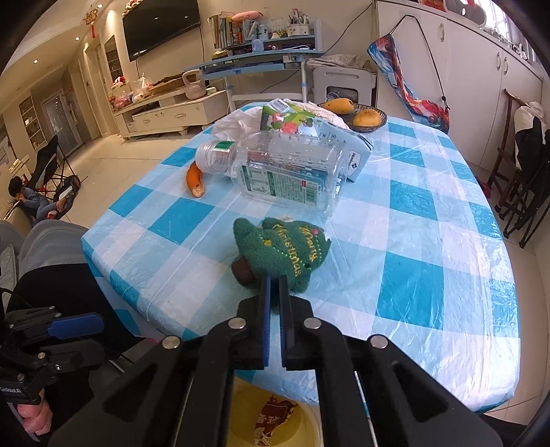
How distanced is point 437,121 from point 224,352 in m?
1.326

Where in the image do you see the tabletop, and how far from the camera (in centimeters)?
(430, 241), 14.8 centimeters

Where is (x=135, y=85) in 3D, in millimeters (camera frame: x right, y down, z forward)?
(-1475, -1533, 1464)

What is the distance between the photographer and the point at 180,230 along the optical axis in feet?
0.609

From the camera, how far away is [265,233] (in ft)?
0.439

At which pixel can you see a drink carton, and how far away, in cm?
[292, 120], 19.8 cm

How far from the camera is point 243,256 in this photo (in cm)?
13.1

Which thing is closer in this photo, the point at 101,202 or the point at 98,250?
the point at 98,250

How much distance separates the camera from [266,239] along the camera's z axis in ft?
0.427

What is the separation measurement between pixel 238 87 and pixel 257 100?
0.213 metres

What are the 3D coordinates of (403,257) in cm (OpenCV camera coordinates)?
(10.0, 2.1, 14.3)

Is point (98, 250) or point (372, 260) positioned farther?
point (98, 250)

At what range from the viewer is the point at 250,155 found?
0.170 meters

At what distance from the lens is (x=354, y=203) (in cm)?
19.1

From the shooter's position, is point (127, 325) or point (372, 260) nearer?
point (372, 260)

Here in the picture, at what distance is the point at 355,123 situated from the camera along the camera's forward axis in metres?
0.300

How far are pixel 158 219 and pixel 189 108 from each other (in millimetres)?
1556

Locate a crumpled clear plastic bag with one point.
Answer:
(237, 126)

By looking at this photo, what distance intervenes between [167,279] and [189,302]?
0.101 ft

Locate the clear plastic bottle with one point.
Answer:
[275, 169]

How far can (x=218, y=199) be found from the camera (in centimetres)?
21.3
